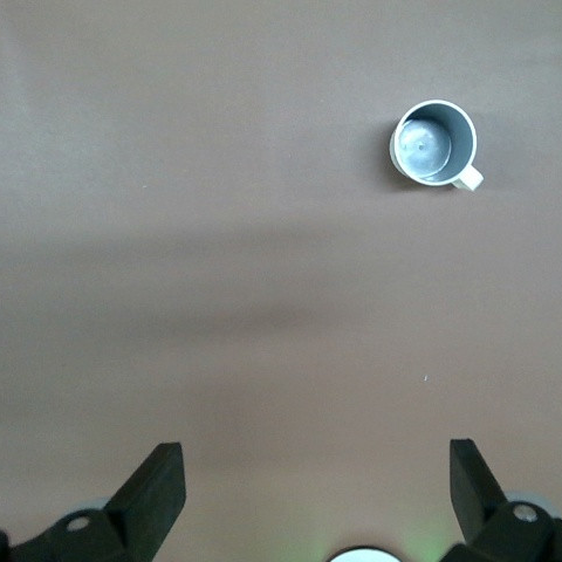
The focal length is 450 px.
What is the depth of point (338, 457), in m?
0.643
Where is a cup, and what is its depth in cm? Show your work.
Position in the image: (432, 143)
Edges: (434, 185), (443, 101)
Apparent size = √((443 - 434)² + (185 - 101)²) = 84 px
Actual size ≈ 9.1 cm
Depth = focal length · actual size / apparent size = 450 · 9.1 / 84 = 48.8 cm
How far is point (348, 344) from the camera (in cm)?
59.9
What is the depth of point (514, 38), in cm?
50.4
